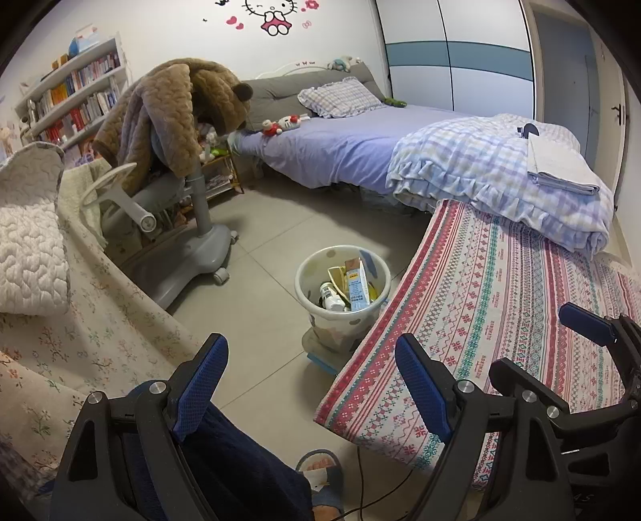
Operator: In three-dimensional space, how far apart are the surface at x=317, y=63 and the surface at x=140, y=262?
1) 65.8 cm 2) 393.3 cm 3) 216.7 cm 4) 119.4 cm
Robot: 3) 216.7 cm
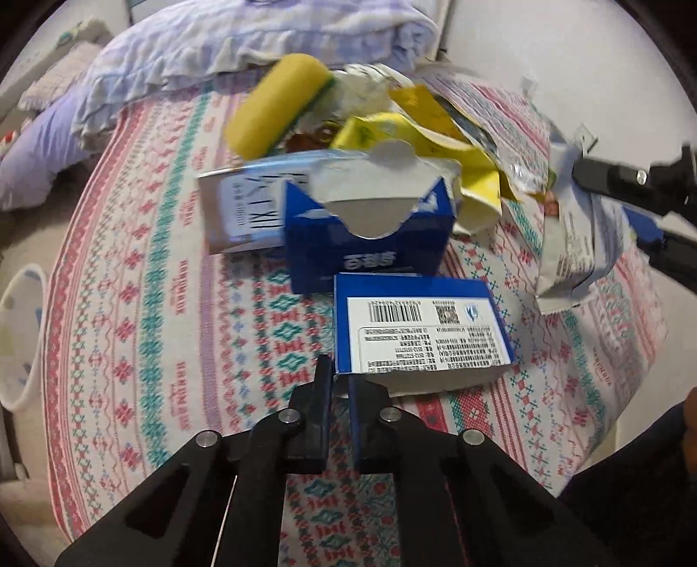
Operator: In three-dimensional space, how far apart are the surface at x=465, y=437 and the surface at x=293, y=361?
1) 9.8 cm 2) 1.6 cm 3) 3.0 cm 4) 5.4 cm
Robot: 1) 9.8 cm
